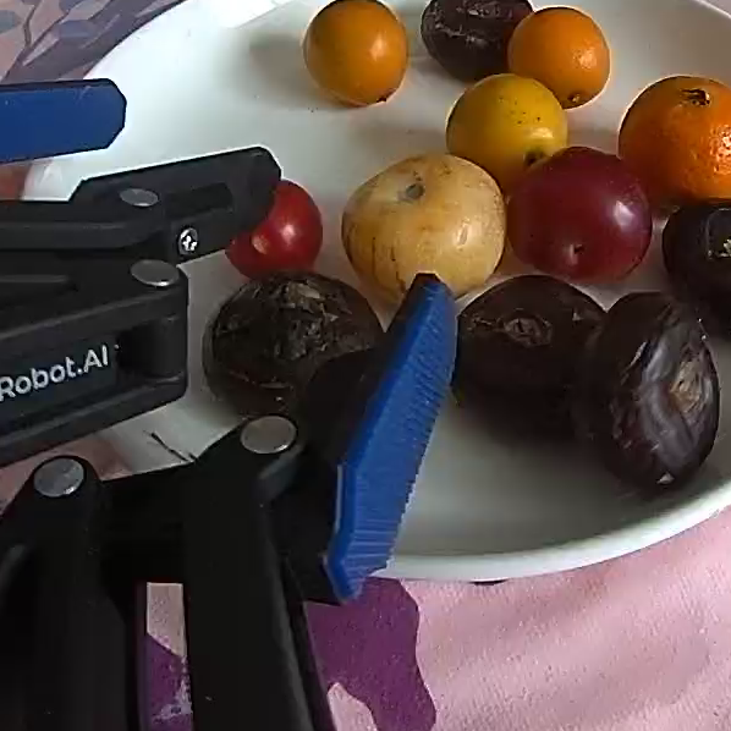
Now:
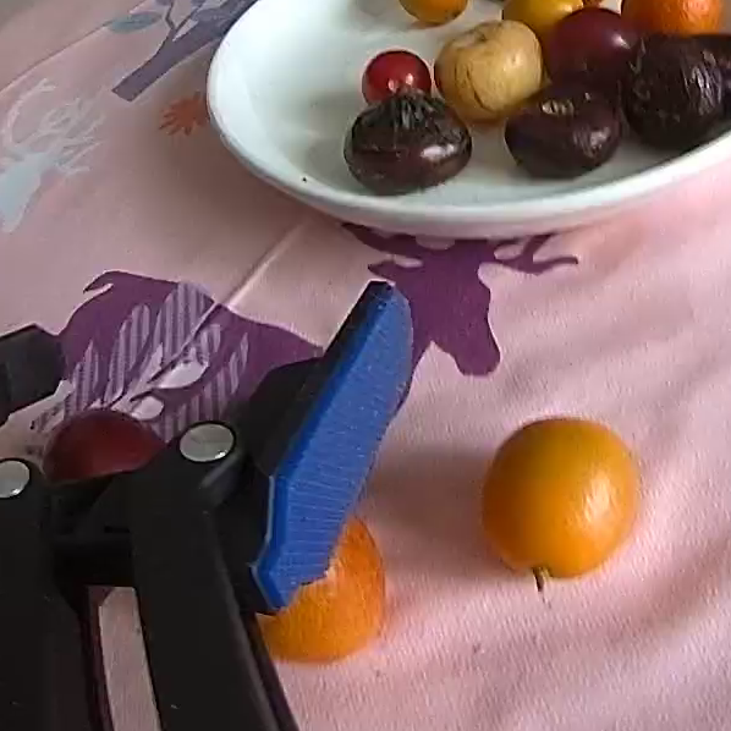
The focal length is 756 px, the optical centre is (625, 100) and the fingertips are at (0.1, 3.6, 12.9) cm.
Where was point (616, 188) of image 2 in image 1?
[609, 541]
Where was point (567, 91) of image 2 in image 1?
[544, 299]
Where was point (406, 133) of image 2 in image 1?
[292, 364]
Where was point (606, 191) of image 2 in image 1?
[595, 544]
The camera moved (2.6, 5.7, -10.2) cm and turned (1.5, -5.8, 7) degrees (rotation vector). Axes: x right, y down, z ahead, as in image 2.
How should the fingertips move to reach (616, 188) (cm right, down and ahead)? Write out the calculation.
Same point in image 1: (609, 541)
Lens distortion: too large to triangulate
Depth ≈ 22.1 cm
Right of the camera = (x - centre x) * depth / focal length = (616 - 625) * 22.1 / 756 = -0.3 cm
Down from the camera = (y - centre y) * depth / focal length = (188 - 100) * 22.1 / 756 = 2.6 cm
From the fingertips = (right, down, depth) - fingertips = (-0.3, 2.6, 22.1) - (0.1, 3.6, 12.9) = (-0.4, -1.0, 9.2) cm
Between the fingers? no
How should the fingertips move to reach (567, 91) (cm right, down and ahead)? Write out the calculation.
Same point in image 1: (544, 299)
Lens distortion: small
Without the rotation = (544, 299) rotated by (-1.5, 5.8, -7) degrees = (646, 323)
Disparity in y = 323 - 91 = 232 px
Pixels from centre = 323 - 100 = 223 px
Depth = (focal length * move down - pixels from centre * move ahead) / disparity = (756 * 5.7 - 223 * (-10.2)) / 232 = (4309.2 - (-2274.6)) / 232 = 6583.8 / 232 = 28.4 cm
Right of the camera = (x - centre x) * depth / focal length = (567 - 625) * 28.4 / 756 = -2.2 cm
Down from the camera = (y - centre y) * depth / focal length = (91 - 100) * 28.4 / 756 = -0.3 cm
From the fingertips = (right, down, depth) - fingertips = (-2.2, -0.3, 28.4) - (0.1, 3.6, 12.9) = (-2.3, -3.9, 15.5) cm
Between the fingers? no
